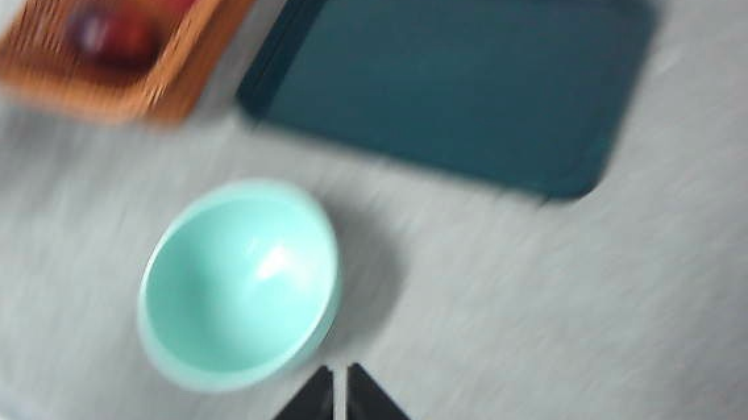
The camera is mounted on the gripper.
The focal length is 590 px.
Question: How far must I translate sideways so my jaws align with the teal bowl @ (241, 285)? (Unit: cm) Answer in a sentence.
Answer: Measured left/right from the fingertips, the teal bowl @ (241, 285) sits 6.2 cm to the left.

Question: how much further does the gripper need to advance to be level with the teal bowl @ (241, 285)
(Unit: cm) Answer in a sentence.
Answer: The axial distance from the jaws to the teal bowl @ (241, 285) is 24.5 cm.

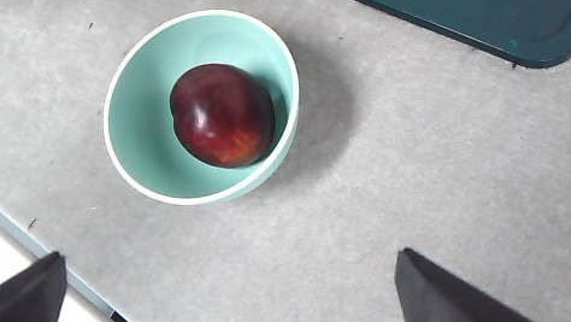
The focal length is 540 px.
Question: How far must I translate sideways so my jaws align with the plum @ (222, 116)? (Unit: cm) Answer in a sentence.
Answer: Measured left/right from the fingertips, the plum @ (222, 116) sits 0.6 cm to the left.

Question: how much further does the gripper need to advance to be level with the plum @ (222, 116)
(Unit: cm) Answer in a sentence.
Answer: The axial distance from the jaws to the plum @ (222, 116) is 18.2 cm.

